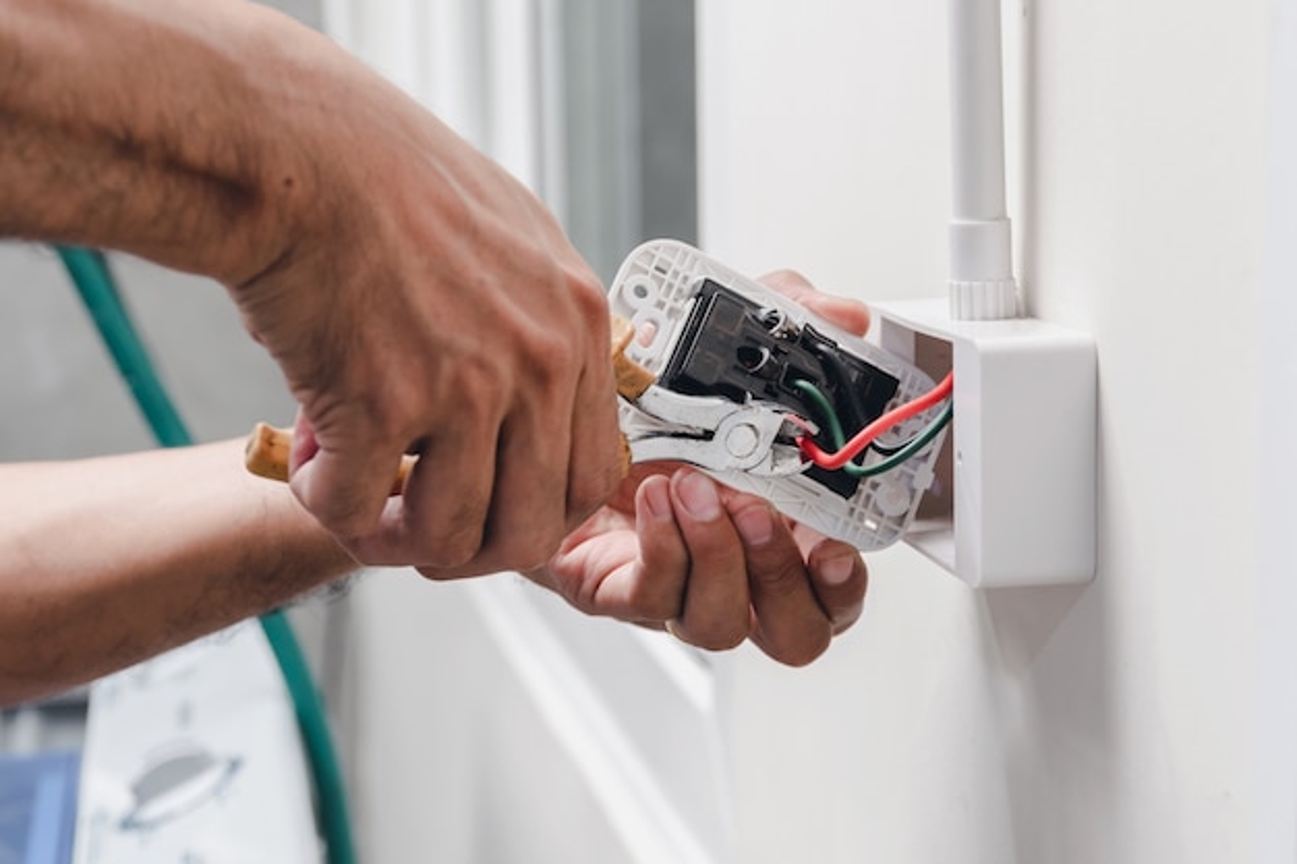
The depth of the electrical wall box located at (1005, 446) is 34.0 in.
Measured in 3D, the distance from the metal pliers located at (701, 425) to the electrical wall box located at (1005, 446) is 4.5 in.
